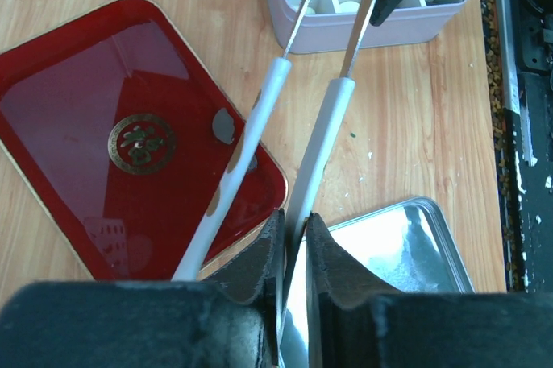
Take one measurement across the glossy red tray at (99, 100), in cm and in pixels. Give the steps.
Real size ~ 17.0 cm
Edge pixels: (37, 197), (210, 76)
Size in pixels = sqrt((210 - 37)**2 + (197 - 76)**2) = 211 px
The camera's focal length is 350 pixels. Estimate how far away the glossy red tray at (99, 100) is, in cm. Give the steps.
Distance = focal length * real size / size in pixels = 350 * 17.0 / 211 = 28.2 cm
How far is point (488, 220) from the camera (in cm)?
34.4
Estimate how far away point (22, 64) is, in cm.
29.3
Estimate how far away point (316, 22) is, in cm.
30.4
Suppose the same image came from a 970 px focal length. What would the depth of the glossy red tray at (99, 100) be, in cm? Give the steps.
Distance = focal length * real size / size in pixels = 970 * 17.0 / 211 = 78.2 cm
